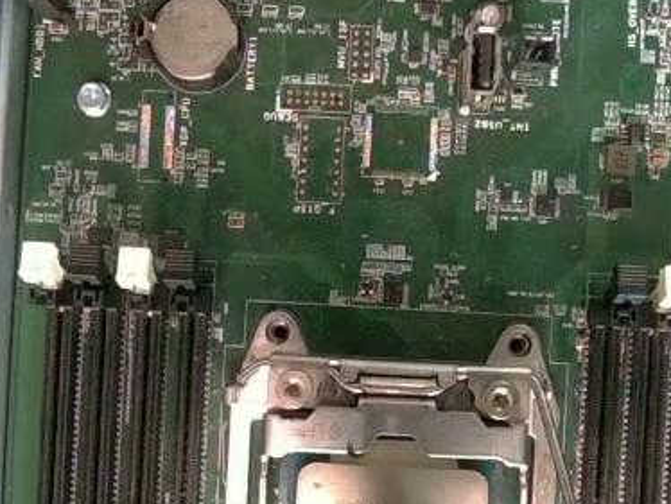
Looking at this photo, what's the depth of the spot at (375, 219)? (Unit: inches) Return JSON. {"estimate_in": 6.6}
Guess how far the spot at (78, 78) is from the lens. (Unit: inches) Return JSON. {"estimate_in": 6.8}
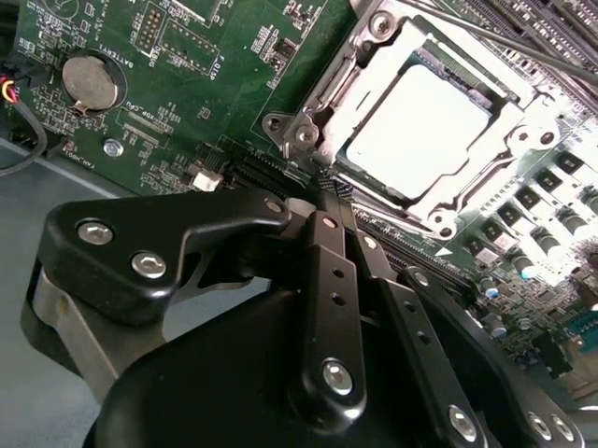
Looking at this photo, what's the depth of the spot at (307, 179)? (Unit: inches) Return JSON. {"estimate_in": 6.3}
Guess how far the spot at (21, 207) is from the lens. (Unit: inches) Return JSON. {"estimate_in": 6.0}
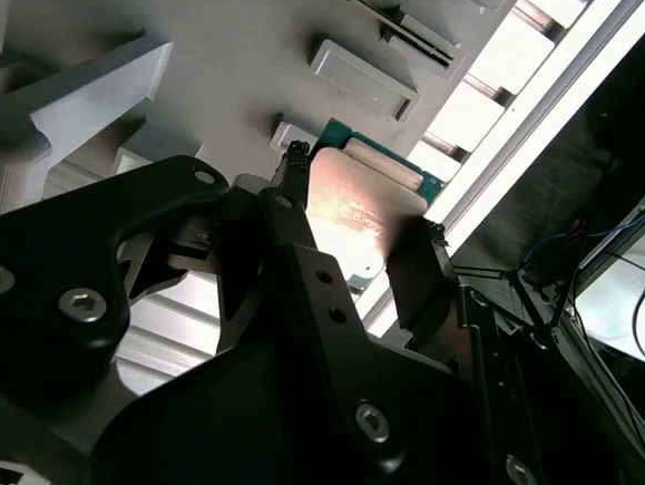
Looking at this photo, what's the depth of the spot at (637, 287)? (Unit: inches) Return JSON. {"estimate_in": 47.6}
Guess how far the spot at (531, 202) is from the lens. (Unit: inches) Return JSON. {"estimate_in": 47.9}
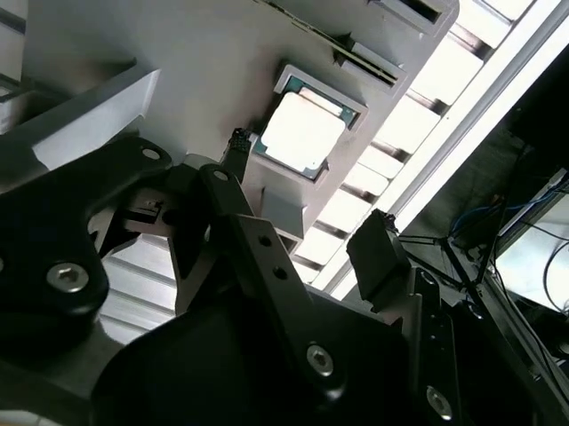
Looking at this photo, what's the depth of the spot at (61, 65)? (Unit: inches) Return JSON. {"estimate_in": 8.5}
Guess how far the spot at (413, 375) is from the lens. (Unit: inches) Return JSON. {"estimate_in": 2.8}
